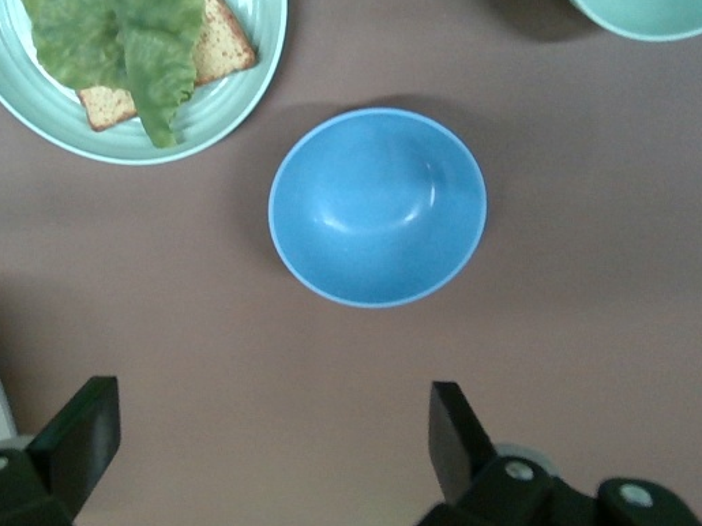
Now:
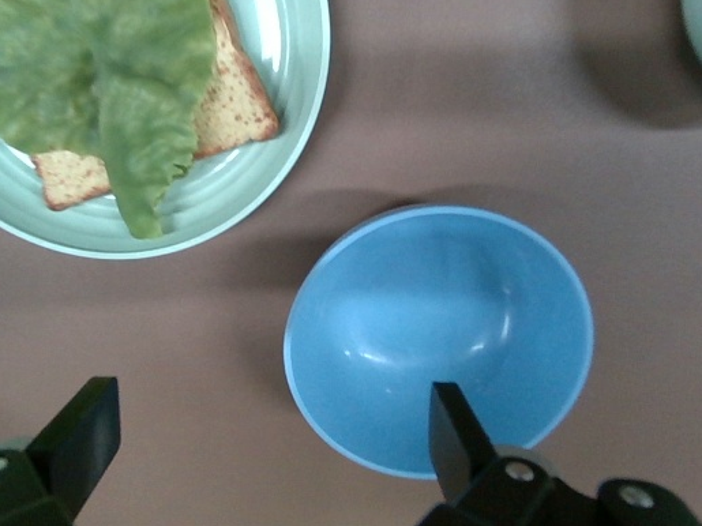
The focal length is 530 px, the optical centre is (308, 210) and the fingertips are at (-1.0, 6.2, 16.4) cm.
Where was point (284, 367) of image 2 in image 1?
[271, 234]
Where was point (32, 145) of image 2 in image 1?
[77, 83]
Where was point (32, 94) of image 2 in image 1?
[74, 46]
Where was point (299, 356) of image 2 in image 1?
[280, 224]
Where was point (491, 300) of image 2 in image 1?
[417, 182]
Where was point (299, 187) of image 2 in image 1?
[274, 103]
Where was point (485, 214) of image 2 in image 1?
[409, 114]
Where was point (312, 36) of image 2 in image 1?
out of view
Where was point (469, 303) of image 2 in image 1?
[401, 184]
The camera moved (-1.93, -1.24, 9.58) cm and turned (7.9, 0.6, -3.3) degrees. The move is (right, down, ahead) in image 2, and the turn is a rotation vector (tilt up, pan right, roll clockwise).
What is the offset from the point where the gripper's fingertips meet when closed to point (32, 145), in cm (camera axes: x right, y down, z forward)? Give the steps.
Match in image 1: (77, 83)
Lens distortion: small
Corrected for the turn = (77, 83) rotated by (-7.9, -0.6, 3.3) degrees = (82, 145)
Disparity in x = 82 − 32 = 50 px
Pixels from centre = 82 − 308 = -226 px
Depth = (focal length × move right − pixels from centre × move ahead) / disparity = (530 × (-1.93) − (-226) × 9.58) / 50 = (-1022.9 − (-2165.08)) / 50 = 1142.18 / 50 = 22.8 cm
Right of the camera = (x − centre x) × depth / focal length = (32 − 308) × 22.8 / 530 = -11.9 cm
Down from the camera = (y − centre y) × depth / focal length = (145 − 210) × 22.8 / 530 = -2.8 cm
From the fingertips = (right, down, depth) − fingertips = (-11.9, -2.8, 22.8) − (-1.0, 6.2, 16.4) = (-10.9, -9.0, 6.4) cm
Between the fingers? no
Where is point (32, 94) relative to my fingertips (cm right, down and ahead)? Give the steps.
Match in image 1: (74, 46)
Lens distortion: small
Corrected for the turn = (74, 46) rotated by (-7.9, -0.6, 3.3) degrees = (83, 110)
Disparity in x = 83 − 32 = 51 px
Pixels from centre = 83 − 308 = -225 px
Depth = (focal length × move right − pixels from centre × move ahead) / disparity = (530 × (-1.93) − (-225) × 9.58) / 51 = (-1022.9 − (-2155.5)) / 51 = 1132.6 / 51 = 22.2 cm
Right of the camera = (x − centre x) × depth / focal length = (32 − 308) × 22.2 / 530 = -11.6 cm
Down from the camera = (y − centre y) × depth / focal length = (94 − 210) × 22.2 / 530 = -4.9 cm
From the fingertips = (right, down, depth) − fingertips = (-11.6, -4.9, 22.2) − (-1.0, 6.2, 16.4) = (-10.6, -11.1, 5.8) cm
Between the fingers? no
